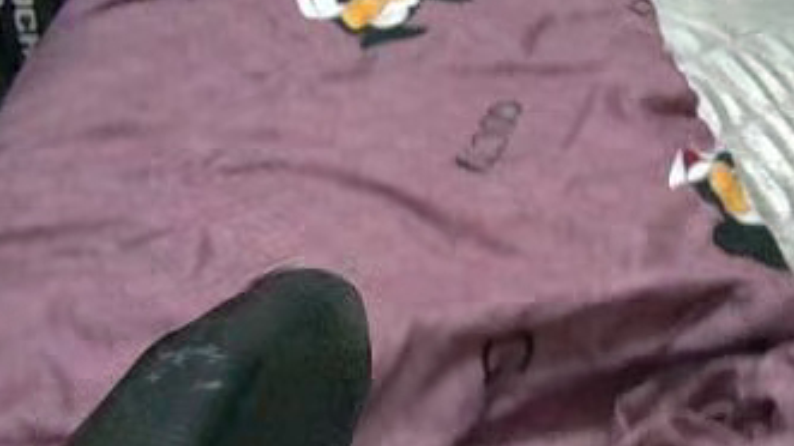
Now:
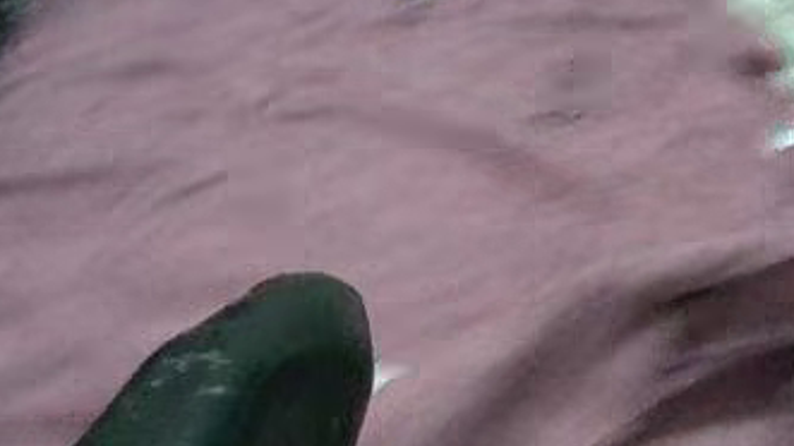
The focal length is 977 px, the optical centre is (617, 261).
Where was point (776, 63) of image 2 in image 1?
[684, 103]
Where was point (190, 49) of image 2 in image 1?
[153, 109]
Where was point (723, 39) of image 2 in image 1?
[638, 81]
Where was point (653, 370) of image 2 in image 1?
[473, 398]
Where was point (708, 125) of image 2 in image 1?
[603, 169]
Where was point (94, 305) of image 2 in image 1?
[51, 343]
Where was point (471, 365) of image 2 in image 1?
hidden
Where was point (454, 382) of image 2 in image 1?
hidden
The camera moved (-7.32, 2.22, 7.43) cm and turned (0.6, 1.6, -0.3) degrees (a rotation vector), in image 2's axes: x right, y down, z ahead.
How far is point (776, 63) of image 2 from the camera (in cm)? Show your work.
Match in image 1: (684, 103)
Lens distortion: small
Without the rotation = (684, 103) rotated by (-0.6, -1.6, 0.3) degrees = (657, 114)
Parallax in x = 657 - 776 = -119 px
Pixels from centre = 657 - 617 = 40 px
Depth = (focal length * move right - pixels from centre * move ahead) / parallax = (977 * (-7.32) - 40 * 7.43) / (-119) = (-7151.64 - 297.2) / (-119) = -7448.84 / (-119) = 62.6 cm
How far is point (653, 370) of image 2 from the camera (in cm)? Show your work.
Match in image 1: (473, 398)
Lens distortion: small
Without the rotation = (473, 398) rotated by (-0.6, -1.6, 0.3) degrees = (444, 408)
Parallax in x = 444 - 653 = -209 px
Pixels from centre = 444 - 617 = -173 px
Depth = (focal length * move right - pixels from centre * move ahead) / parallax = (977 * (-7.32) - (-173) * 7.43) / (-209) = (-7151.64 - (-1285.39)) / (-209) = -5866.25 / (-209) = 28.1 cm
